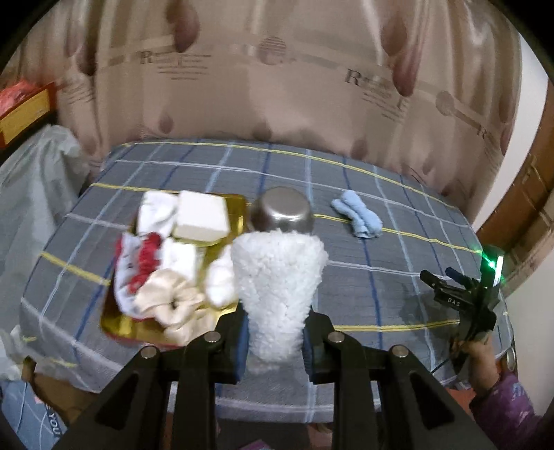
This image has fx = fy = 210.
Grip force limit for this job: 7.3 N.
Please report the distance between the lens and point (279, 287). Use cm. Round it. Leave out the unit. 10
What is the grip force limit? 7.3 N
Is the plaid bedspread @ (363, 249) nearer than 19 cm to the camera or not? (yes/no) No
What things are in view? A striped cloth-covered surface, a yellowish box of soft items, a shiny grey rounded object, a light blue cloth, a fluffy white item, a curtain and a hand holding a device.
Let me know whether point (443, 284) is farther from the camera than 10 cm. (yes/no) Yes
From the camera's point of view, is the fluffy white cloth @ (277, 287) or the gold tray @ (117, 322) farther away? gold tray
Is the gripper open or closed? Closed around something white and fluffy
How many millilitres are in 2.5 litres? There are 2500 millilitres in 2.5 litres.
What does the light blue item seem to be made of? Soft fabric
